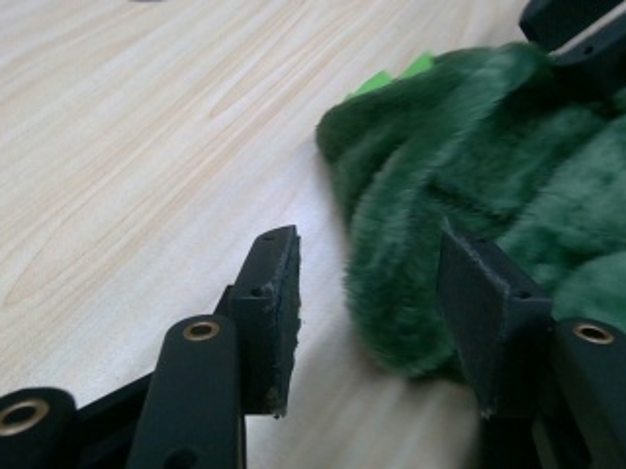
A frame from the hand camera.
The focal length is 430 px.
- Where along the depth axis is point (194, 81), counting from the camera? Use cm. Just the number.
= 19.2
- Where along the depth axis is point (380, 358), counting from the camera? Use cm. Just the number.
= 12.0
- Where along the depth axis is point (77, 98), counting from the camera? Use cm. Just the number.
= 18.7
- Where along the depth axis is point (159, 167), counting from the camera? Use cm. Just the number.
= 16.9
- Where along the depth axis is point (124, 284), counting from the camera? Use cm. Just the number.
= 14.6
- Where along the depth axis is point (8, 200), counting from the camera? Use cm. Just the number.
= 16.2
